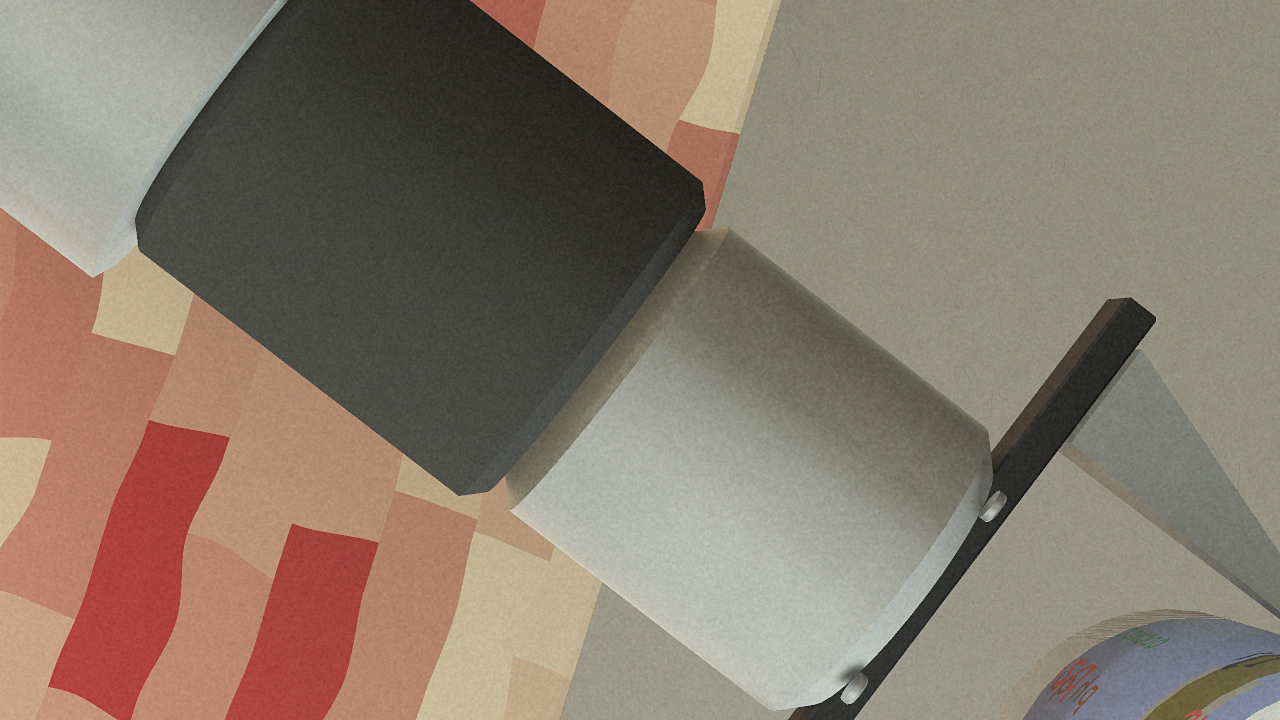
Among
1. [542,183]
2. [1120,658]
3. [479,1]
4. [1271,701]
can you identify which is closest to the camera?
[1271,701]

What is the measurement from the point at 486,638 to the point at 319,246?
0.380 metres

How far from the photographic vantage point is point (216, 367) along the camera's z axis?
2.587 ft

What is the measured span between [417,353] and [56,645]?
0.393 meters

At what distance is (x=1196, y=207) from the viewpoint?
173.1 cm

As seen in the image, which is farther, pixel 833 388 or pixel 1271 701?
pixel 833 388

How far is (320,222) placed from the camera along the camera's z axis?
16.29 inches

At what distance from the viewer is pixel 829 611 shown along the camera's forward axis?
1.387 feet

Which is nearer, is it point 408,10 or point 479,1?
point 408,10

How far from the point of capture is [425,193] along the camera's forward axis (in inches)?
16.27

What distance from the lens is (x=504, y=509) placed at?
2.580 ft

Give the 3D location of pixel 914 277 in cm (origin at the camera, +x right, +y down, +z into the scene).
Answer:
(16.3, -4.9, 172.7)

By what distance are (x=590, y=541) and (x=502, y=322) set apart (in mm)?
38

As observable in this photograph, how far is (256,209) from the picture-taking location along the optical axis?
415 mm

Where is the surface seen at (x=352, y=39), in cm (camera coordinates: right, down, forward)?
(-4.1, -4.6, 41.5)

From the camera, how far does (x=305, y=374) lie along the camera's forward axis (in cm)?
43.6

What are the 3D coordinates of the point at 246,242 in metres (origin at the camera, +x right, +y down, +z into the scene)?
(-0.057, -0.017, 0.418)

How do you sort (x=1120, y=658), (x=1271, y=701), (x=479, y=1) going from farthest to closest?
(x=479, y=1) > (x=1120, y=658) > (x=1271, y=701)

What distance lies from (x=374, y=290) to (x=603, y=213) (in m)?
0.035

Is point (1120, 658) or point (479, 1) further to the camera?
point (479, 1)

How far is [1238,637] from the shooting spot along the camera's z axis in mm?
438

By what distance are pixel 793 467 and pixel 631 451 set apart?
24 millimetres

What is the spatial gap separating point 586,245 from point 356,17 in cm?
4.7
